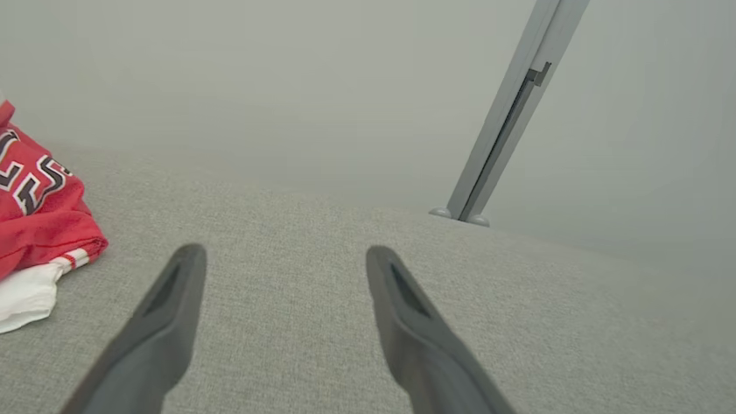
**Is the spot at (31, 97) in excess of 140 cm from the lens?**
no

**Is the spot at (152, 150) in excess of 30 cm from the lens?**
yes

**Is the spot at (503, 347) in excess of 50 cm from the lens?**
no

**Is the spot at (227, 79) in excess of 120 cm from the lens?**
no

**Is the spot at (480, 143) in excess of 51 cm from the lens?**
yes

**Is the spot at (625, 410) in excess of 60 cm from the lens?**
no

